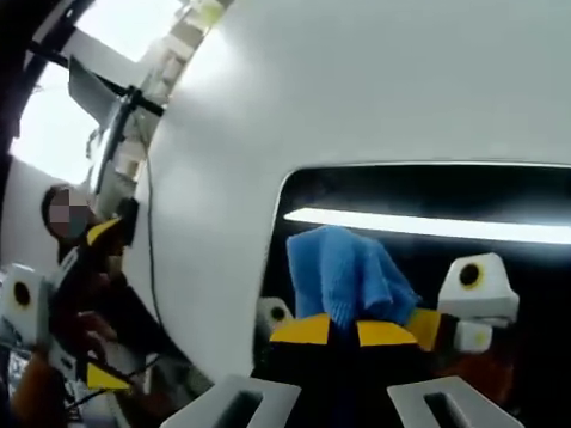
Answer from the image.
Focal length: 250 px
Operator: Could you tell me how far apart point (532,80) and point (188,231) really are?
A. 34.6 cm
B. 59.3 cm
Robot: A. 34.6 cm
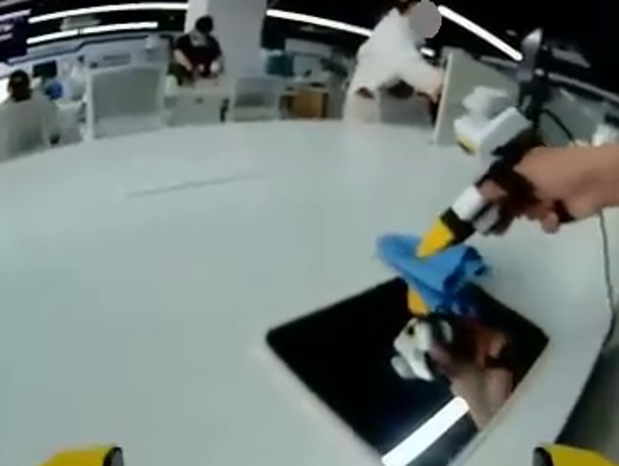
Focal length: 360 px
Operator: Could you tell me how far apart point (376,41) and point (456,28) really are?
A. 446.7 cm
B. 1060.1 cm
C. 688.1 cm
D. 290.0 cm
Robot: A. 446.7 cm
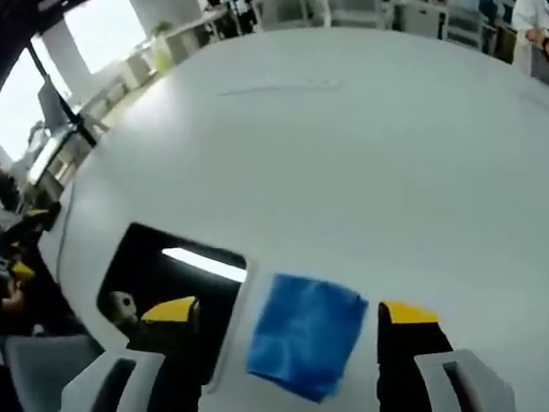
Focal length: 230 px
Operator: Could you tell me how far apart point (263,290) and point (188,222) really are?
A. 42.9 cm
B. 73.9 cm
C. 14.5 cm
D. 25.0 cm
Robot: C. 14.5 cm
